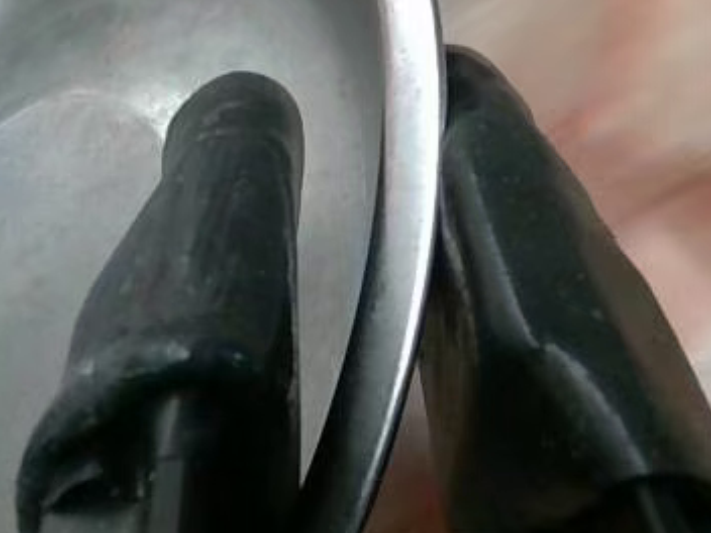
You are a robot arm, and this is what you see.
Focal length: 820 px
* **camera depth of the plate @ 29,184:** 16.1 cm
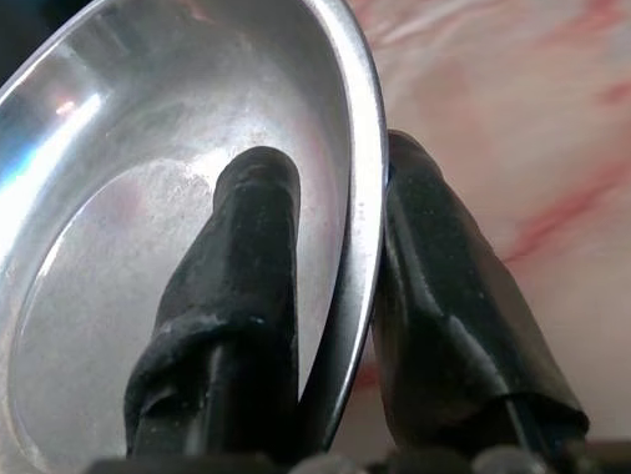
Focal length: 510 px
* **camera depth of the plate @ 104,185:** 17.8 cm
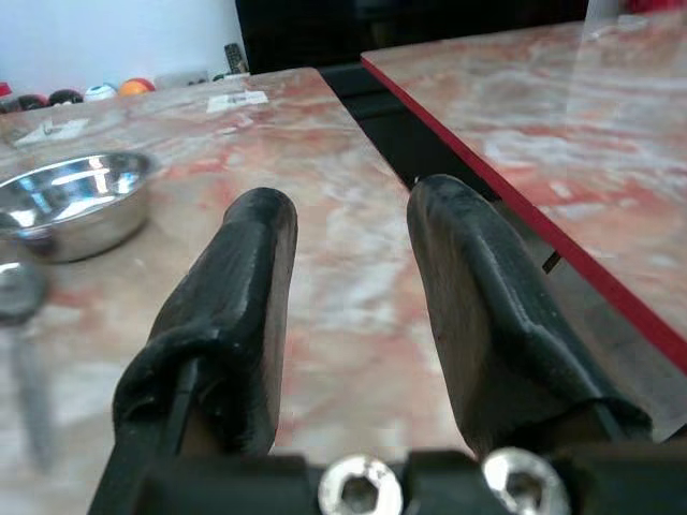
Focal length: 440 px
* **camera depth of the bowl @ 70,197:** 34.1 cm
